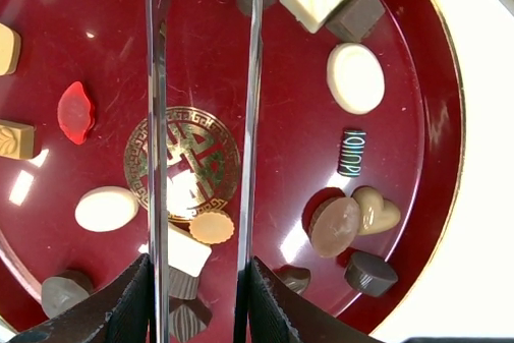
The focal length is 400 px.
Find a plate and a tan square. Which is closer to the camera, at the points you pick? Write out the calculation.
Plate: at (4, 210), depth ~ 25.6 cm
Tan square: at (11, 140), depth ~ 22.8 cm
Depths: 22.8 < 25.6
Closer: tan square
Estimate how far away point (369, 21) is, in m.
0.192
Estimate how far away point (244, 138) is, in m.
0.231
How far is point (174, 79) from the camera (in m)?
0.226
